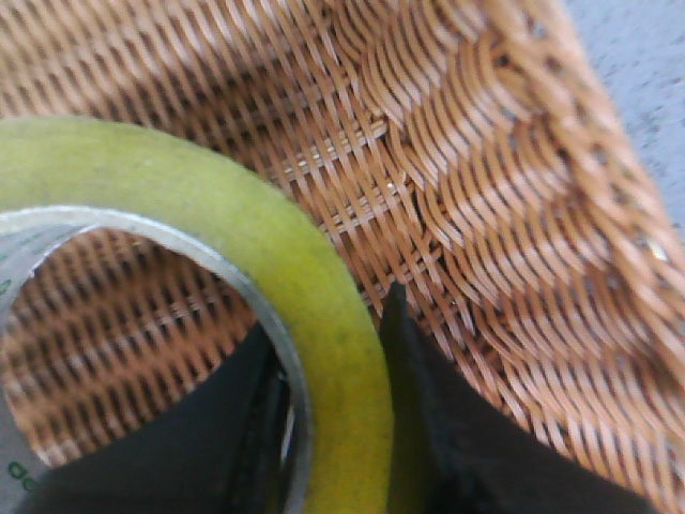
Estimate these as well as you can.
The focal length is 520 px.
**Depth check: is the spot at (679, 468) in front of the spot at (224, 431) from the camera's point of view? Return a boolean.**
False

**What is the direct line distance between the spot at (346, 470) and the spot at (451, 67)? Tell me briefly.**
Straight line: 10.1 cm.

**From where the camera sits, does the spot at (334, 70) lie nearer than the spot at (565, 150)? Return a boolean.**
False

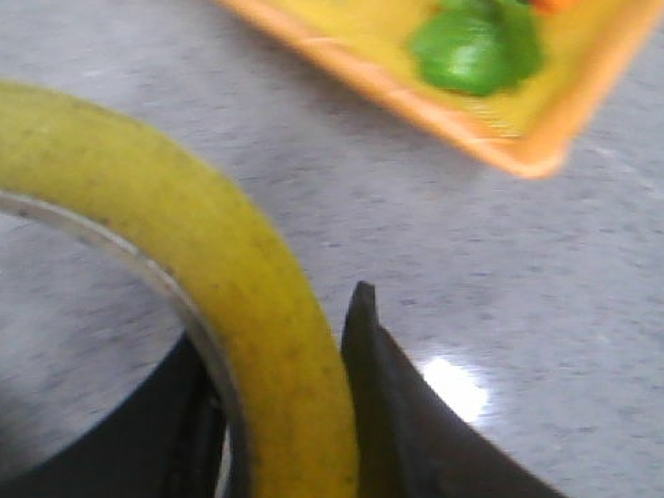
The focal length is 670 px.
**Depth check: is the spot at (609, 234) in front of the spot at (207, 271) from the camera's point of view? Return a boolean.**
False

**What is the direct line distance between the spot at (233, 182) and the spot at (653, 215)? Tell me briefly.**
Straight line: 17.8 cm.

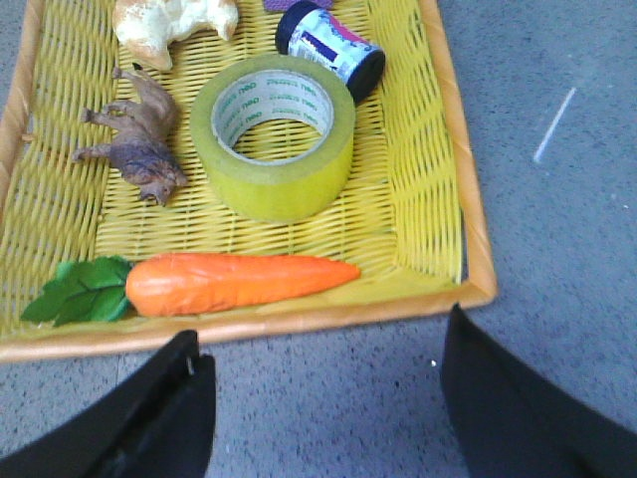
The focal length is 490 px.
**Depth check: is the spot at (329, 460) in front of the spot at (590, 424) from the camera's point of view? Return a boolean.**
False

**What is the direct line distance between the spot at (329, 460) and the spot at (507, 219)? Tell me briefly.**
Straight line: 20.1 cm.

